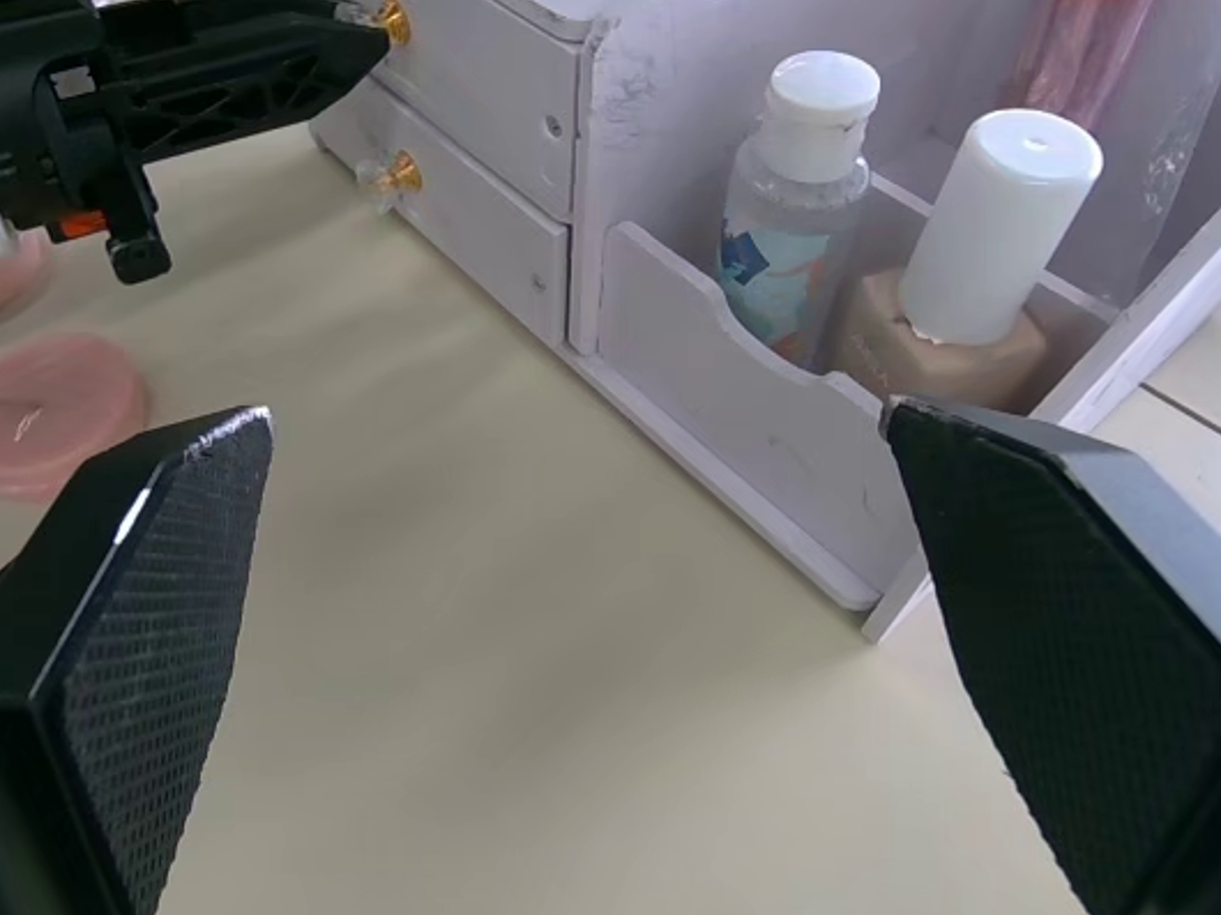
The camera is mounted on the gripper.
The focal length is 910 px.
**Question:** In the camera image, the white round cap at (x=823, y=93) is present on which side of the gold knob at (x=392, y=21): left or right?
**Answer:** right

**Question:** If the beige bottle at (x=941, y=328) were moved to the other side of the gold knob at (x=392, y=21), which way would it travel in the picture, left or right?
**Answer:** left

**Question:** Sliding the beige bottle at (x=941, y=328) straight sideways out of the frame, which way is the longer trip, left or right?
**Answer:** left

